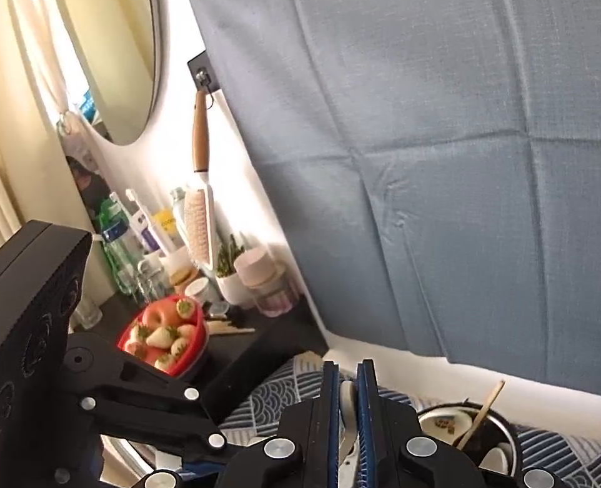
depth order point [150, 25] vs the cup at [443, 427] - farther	point [150, 25]
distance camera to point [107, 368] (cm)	16.2
